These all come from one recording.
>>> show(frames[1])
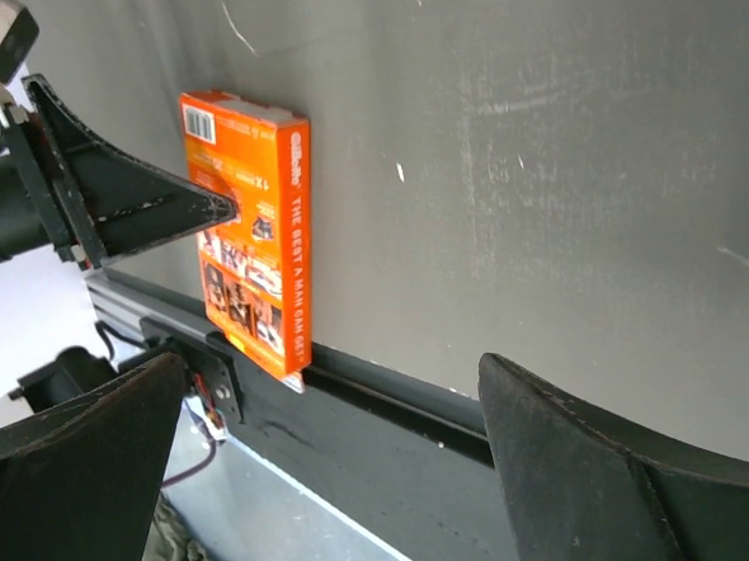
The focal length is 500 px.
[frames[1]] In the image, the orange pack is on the left.
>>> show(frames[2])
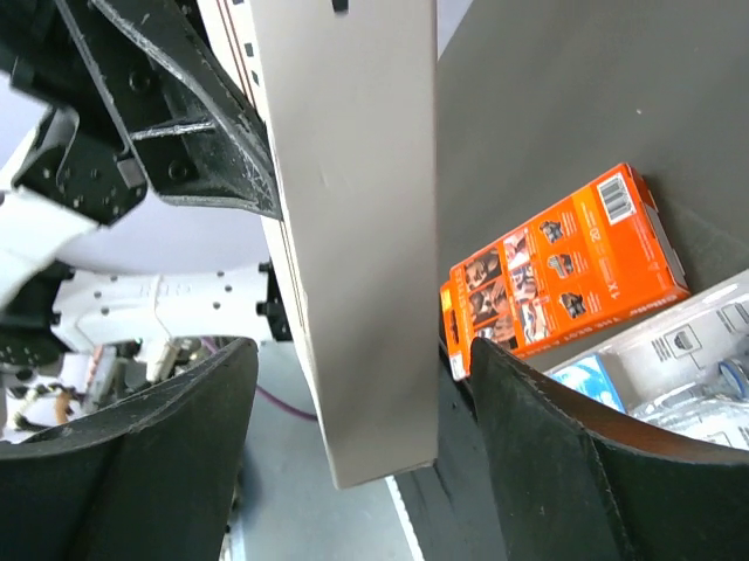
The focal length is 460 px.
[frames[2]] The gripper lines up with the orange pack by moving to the right.
